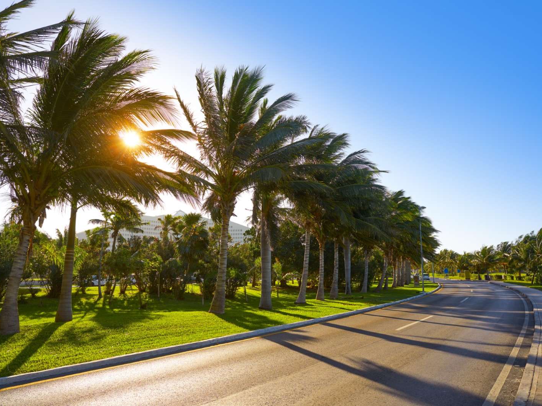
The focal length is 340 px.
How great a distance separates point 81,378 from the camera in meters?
6.54

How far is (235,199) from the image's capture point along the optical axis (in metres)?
17.1

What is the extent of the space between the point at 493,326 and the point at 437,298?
16.9 meters

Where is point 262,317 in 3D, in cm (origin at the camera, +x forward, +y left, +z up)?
(1527, 38, -513)

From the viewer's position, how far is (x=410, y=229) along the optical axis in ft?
149

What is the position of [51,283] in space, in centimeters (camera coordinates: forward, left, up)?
(2736, 1769, -649)

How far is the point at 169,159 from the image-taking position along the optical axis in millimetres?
14657

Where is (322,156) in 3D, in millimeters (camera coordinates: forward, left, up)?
(21970, -3345, 3006)

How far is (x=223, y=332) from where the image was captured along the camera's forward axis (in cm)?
1111

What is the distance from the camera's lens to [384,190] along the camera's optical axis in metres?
25.7

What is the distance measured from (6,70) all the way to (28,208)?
14.2 feet

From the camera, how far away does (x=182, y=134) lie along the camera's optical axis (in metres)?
12.1

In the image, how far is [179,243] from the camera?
34017 millimetres

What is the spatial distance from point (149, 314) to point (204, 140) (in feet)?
28.2

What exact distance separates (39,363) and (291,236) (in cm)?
3433

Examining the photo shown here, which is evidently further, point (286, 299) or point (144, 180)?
point (286, 299)

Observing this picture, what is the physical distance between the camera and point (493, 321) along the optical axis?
48.4 feet

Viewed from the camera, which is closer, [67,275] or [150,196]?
[150,196]

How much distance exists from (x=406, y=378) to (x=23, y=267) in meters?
11.3

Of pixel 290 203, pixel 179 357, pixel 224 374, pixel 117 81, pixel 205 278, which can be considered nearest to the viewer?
pixel 224 374

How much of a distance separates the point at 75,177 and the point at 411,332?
40.6ft

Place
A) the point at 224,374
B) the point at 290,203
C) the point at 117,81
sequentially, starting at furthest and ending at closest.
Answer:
the point at 290,203 > the point at 117,81 > the point at 224,374

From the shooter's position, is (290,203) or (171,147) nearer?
(171,147)
